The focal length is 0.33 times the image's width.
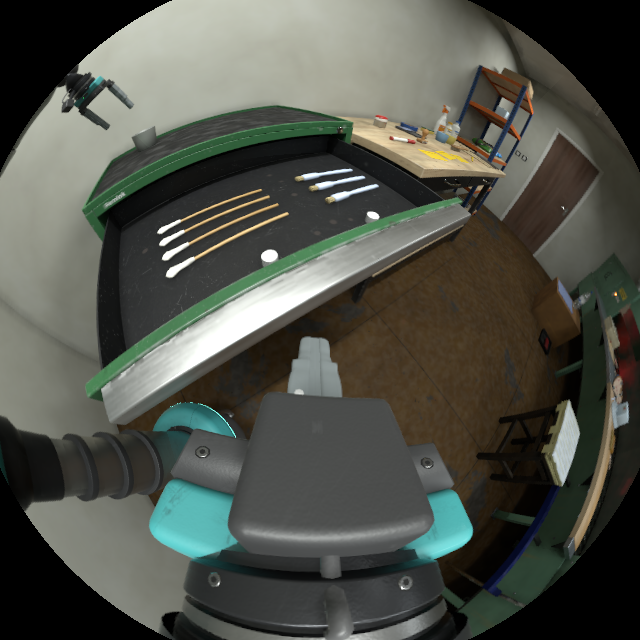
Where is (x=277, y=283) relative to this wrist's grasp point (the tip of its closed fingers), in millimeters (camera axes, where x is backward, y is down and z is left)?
(-9, -53, 31)

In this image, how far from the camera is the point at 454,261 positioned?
1600 millimetres

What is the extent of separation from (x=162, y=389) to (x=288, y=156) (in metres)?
0.602

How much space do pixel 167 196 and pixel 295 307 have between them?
1.529 feet

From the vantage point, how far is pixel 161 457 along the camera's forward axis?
0.997 ft

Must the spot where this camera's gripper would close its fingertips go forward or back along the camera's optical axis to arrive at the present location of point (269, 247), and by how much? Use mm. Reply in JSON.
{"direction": "forward", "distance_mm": 128}

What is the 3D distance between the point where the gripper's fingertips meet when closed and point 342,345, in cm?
99.8

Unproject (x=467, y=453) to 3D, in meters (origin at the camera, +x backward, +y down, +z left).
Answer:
(-0.896, 0.817, -0.903)

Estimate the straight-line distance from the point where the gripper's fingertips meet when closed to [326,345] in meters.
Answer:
0.018

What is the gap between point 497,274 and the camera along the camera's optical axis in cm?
164.4

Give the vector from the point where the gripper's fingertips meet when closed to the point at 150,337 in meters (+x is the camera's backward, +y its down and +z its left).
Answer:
(0.028, -0.007, 0.138)

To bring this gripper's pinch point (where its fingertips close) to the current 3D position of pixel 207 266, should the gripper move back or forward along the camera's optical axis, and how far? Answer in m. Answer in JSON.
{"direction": "forward", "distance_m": 0.104}

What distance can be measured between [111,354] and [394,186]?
0.608 metres

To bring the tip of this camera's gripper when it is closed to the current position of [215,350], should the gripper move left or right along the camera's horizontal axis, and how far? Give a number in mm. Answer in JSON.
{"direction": "left", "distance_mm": 74}

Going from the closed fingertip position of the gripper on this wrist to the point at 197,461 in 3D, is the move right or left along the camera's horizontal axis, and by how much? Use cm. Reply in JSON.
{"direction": "left", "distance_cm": 2.9}

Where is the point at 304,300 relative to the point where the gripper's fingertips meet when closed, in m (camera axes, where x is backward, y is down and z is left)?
(-0.005, -0.037, 0.008)

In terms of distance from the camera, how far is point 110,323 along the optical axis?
0.183 m

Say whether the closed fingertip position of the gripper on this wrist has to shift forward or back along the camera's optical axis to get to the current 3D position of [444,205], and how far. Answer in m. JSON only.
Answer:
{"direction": "forward", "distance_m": 0.114}

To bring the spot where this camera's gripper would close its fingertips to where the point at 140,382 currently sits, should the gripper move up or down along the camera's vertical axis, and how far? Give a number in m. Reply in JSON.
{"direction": "down", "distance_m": 0.029}

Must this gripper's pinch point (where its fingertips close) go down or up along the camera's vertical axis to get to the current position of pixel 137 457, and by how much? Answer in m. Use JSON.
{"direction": "down", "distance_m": 0.245}
